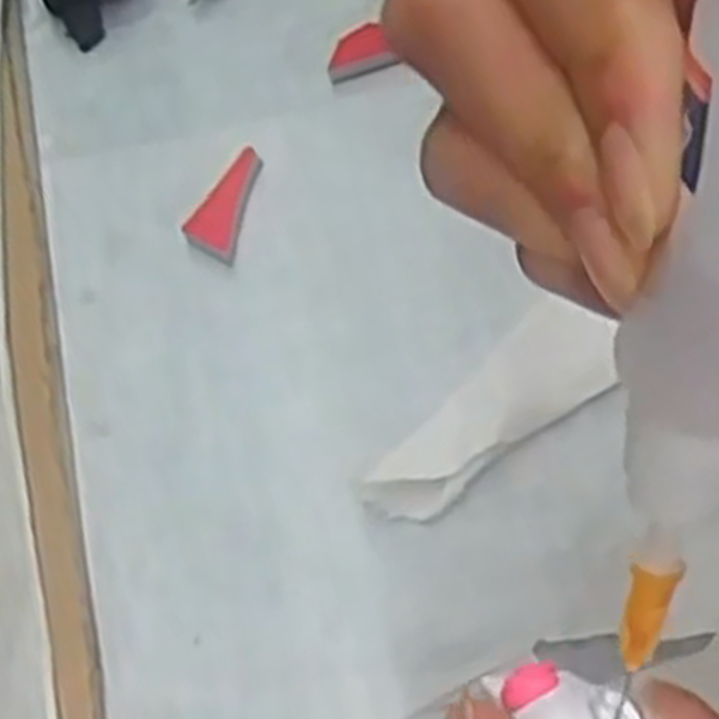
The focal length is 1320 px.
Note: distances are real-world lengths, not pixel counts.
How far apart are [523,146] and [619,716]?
83 mm

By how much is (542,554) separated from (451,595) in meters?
0.025

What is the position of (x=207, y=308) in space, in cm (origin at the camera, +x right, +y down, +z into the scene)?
(-4.3, -1.5, 37.6)

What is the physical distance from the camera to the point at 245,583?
1.111ft

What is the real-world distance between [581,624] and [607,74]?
0.200 meters

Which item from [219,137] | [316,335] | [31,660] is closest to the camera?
[31,660]

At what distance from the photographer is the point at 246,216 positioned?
38.4 cm

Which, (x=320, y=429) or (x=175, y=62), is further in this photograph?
(x=175, y=62)

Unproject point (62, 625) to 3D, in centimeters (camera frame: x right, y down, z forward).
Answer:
(-7.2, 6.5, 33.0)

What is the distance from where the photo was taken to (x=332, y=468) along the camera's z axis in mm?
348

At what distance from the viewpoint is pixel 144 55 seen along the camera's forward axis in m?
0.422

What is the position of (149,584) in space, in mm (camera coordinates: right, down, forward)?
(-53, 57, 341)

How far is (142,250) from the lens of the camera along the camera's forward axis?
0.391 m

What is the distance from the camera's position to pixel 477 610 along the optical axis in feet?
1.068

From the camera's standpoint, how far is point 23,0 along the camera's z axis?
0.436 meters

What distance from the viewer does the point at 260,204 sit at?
15.19 inches

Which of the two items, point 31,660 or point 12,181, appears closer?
point 31,660

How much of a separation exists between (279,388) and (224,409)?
0.61 inches

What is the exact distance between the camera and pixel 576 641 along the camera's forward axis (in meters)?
0.319

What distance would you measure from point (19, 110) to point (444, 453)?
0.567 ft

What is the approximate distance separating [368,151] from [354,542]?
0.394ft

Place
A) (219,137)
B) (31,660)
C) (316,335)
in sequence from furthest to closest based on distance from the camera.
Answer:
(219,137)
(316,335)
(31,660)

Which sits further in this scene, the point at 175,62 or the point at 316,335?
the point at 175,62
